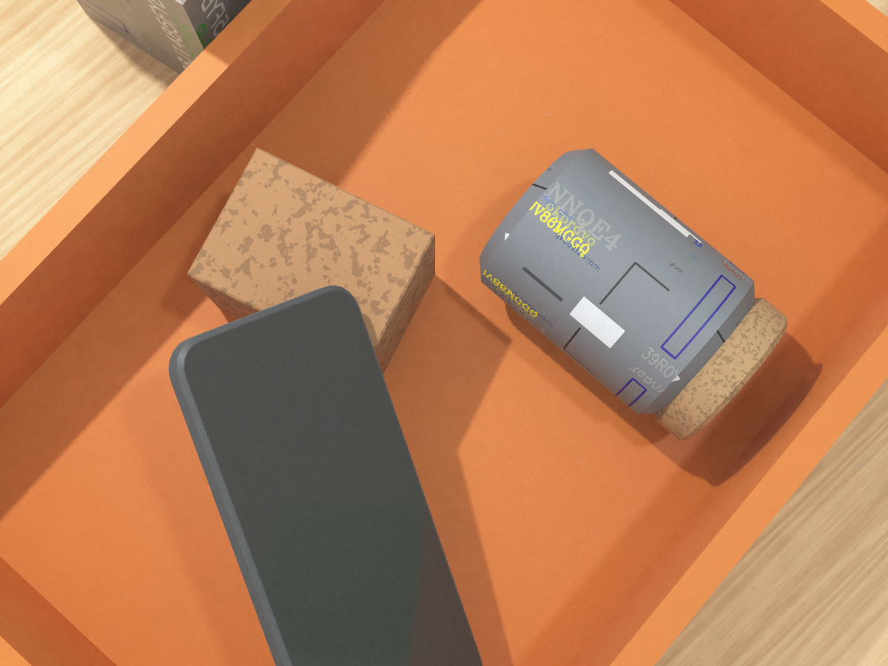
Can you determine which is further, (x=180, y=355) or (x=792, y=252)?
(x=792, y=252)

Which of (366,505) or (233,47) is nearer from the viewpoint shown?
(366,505)

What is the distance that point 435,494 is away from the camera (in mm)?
464

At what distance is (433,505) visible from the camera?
1.521 feet

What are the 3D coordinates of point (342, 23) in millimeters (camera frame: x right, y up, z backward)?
(-42, 128, -480)

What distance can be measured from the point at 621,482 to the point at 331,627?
14.6 centimetres

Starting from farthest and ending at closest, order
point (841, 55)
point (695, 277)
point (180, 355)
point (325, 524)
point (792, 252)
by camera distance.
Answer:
point (792, 252)
point (841, 55)
point (695, 277)
point (325, 524)
point (180, 355)

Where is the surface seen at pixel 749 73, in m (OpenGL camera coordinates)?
(0.131, 0.111, -0.496)

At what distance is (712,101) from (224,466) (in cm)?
26.8

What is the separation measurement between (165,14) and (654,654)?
0.932 ft

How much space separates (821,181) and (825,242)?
26 mm

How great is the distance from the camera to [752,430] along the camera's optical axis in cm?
47.0

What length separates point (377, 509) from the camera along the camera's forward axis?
393mm

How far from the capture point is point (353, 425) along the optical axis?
39.1 cm

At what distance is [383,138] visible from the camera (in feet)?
1.61

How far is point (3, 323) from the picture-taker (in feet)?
1.36

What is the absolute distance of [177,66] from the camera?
1.593 ft
